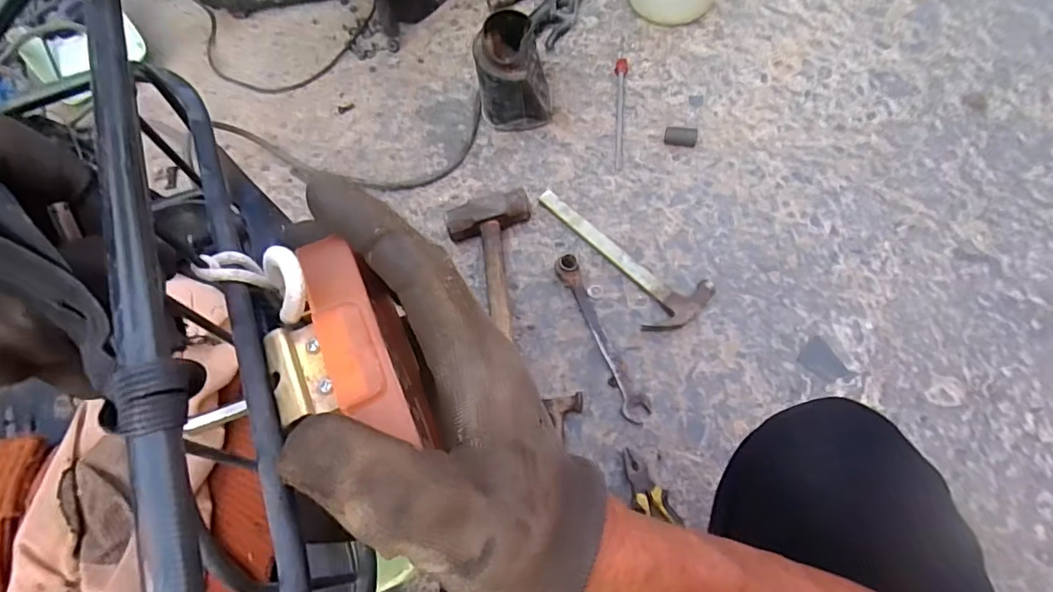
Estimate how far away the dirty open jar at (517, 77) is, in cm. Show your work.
Opposite edges: (498, 10), (521, 131)
True size across the line of sight ≈ 21.8 cm
Size in the image = sqrt((521 - 498)^2 + (131 - 10)^2) = 123 px
Focal length ≈ 530 px
Distance = focal length * true size / size in the image = 530 * 21.8 / 123 = 93.9 cm
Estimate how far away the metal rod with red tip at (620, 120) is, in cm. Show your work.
Opposite edges: (621, 57), (621, 168)
True size across the line of sight ≈ 20.5 cm
Size in the image = 168 - 57 = 111 px
Distance = focal length * true size / size in the image = 530 * 20.5 / 111 = 97.9 cm
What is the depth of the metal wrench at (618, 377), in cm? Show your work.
Opposite edges: (560, 256), (643, 422)
True size across the line of sight ≈ 28.2 cm
Size in the image = sqrt((643 - 560)^2 + (422 - 256)^2) = 186 px
Distance = focal length * true size / size in the image = 530 * 28.2 / 186 = 80.4 cm
